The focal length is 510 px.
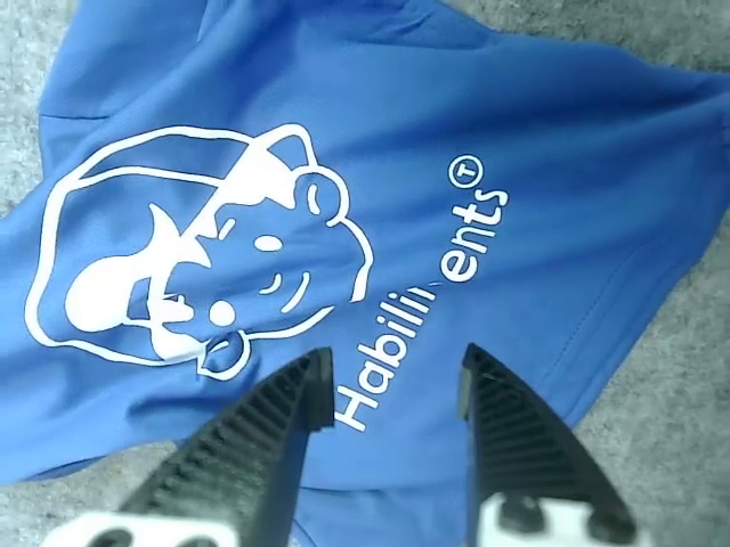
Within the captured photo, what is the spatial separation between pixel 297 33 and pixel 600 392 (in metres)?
0.19

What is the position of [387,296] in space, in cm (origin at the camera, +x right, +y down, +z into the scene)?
(1.0, 0.9, 21.4)

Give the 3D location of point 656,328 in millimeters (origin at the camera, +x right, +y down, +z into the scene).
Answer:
(120, 22, 212)

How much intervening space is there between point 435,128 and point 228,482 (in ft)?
0.47

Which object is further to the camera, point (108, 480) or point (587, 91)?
point (108, 480)

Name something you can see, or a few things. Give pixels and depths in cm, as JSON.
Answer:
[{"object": "blue printed shirt", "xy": [342, 171], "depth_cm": 19.9}]

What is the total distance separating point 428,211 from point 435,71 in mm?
50

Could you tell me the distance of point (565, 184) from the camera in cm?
18.6

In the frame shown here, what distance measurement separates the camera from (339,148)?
0.641 ft

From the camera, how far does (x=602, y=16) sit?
7.15 inches

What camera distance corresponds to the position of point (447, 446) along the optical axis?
22.9cm

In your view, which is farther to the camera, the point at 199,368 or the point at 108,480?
the point at 108,480

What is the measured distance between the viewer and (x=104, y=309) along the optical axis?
7.86 inches

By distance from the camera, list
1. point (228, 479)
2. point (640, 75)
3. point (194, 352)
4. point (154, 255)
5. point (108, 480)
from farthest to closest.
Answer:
point (108, 480), point (194, 352), point (154, 255), point (640, 75), point (228, 479)

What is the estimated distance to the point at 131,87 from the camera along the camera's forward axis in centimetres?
19.3

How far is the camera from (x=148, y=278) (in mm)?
199

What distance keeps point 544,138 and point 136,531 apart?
6.73 inches

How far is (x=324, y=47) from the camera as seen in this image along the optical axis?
18.6 cm
